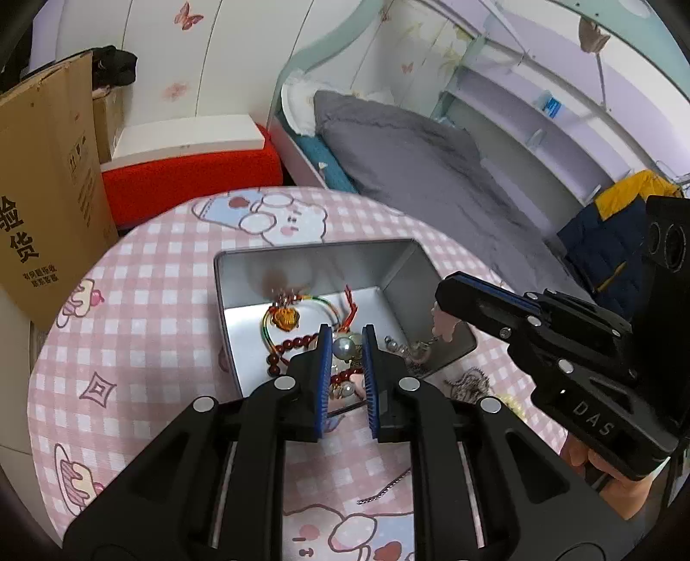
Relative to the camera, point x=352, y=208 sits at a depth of 12 in.
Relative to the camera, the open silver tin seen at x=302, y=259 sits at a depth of 6 in.
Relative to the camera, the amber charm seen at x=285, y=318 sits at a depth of 7 in.
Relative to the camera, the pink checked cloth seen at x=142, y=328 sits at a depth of 6 in.
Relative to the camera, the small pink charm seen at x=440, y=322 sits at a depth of 5 in.
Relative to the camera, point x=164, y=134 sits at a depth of 31 in.
